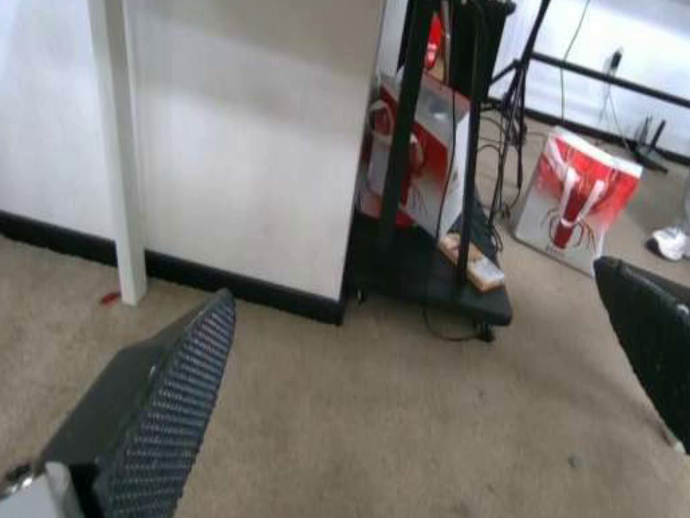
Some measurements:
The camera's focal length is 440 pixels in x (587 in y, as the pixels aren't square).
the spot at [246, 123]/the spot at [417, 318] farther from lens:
the spot at [417, 318]
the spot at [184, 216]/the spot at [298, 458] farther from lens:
the spot at [184, 216]
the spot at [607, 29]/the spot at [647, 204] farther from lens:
the spot at [607, 29]
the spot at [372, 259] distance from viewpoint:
1.06 meters
